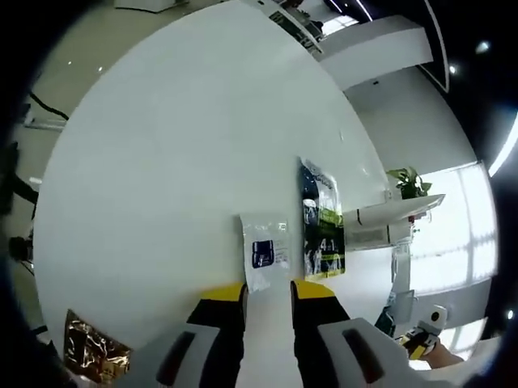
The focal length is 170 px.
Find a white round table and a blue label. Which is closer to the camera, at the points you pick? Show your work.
White round table: pixel (178, 162), depth ≈ 10.7 cm
Blue label: pixel (263, 250), depth ≈ 14.6 cm
Compare the depths: 10.7 < 14.6
Closer to the camera: white round table
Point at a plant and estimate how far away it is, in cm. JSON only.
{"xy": [409, 182], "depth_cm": 83.8}
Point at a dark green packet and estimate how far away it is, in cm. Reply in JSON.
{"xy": [322, 222], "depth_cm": 21.7}
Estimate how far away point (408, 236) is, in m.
0.184
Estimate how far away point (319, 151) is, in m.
0.273
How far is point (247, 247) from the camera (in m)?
0.134
